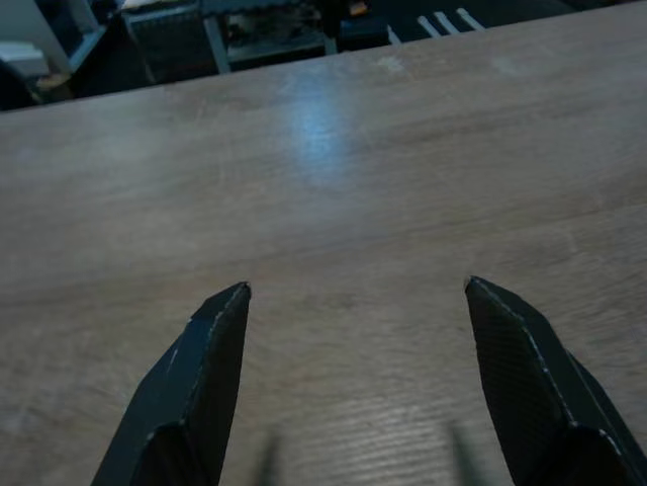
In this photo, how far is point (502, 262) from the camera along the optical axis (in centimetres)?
19.8

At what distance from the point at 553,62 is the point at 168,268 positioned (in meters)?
0.329

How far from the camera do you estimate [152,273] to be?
0.717 ft

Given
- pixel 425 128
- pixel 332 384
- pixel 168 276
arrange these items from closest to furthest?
pixel 332 384 < pixel 168 276 < pixel 425 128

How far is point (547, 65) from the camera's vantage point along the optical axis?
1.064 feet

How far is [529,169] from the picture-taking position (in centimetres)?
24.3

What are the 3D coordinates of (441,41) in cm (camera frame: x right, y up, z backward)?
(10.6, 18.4, -37.3)

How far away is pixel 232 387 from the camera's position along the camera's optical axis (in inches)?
3.61

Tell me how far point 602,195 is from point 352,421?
18.1 cm

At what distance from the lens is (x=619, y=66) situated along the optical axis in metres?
0.312

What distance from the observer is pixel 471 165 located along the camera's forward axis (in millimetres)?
251

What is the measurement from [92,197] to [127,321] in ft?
0.370

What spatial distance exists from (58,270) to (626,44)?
0.447 meters

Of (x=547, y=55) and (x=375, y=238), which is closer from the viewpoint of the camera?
(x=375, y=238)

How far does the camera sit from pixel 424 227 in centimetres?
22.0

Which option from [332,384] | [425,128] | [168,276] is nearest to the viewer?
[332,384]

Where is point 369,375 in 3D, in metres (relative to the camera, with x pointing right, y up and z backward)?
(0.018, -0.054, -0.167)

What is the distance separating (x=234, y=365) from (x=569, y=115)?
28.4 centimetres

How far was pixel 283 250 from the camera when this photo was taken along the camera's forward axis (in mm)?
219

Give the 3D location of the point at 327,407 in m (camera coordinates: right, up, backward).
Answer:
(0.001, -0.064, -0.160)

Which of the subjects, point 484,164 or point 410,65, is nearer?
point 484,164

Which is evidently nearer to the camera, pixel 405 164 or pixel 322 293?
pixel 322 293
